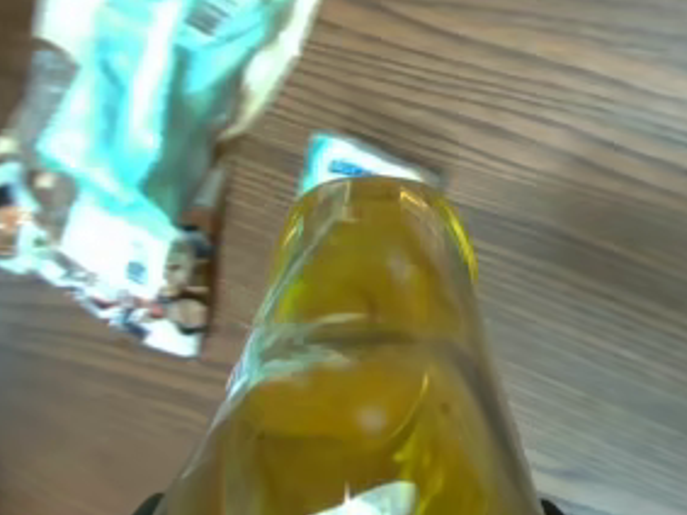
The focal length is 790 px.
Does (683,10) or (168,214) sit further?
(168,214)

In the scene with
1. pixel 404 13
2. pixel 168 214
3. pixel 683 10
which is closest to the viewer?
pixel 683 10

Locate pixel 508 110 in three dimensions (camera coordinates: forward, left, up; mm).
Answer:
(311, -66, 59)

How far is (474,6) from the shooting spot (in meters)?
0.312

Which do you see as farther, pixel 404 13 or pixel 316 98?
pixel 316 98

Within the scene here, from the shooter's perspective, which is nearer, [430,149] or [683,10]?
[683,10]

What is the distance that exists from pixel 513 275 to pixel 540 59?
8.6cm

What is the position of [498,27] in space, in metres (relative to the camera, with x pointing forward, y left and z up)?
(0.308, -0.062, 0.091)

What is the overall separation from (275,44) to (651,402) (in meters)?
0.218

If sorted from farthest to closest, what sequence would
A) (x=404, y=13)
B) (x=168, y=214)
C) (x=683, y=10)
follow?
1. (x=168, y=214)
2. (x=404, y=13)
3. (x=683, y=10)

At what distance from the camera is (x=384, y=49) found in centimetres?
33.3

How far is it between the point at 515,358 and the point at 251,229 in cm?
13.9

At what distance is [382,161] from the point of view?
12.33 inches

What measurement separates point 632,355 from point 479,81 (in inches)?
4.87

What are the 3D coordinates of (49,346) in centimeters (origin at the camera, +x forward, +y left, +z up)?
(45.7, 16.8, -5.1)

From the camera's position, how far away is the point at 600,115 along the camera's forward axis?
293mm

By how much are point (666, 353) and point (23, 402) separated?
1.199ft

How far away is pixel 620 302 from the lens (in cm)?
29.9

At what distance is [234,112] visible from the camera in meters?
0.361

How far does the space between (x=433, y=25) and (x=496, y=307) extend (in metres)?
0.119

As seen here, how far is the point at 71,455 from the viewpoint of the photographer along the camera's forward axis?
460 millimetres

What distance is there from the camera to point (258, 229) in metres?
0.376

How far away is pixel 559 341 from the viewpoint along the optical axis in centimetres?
31.2
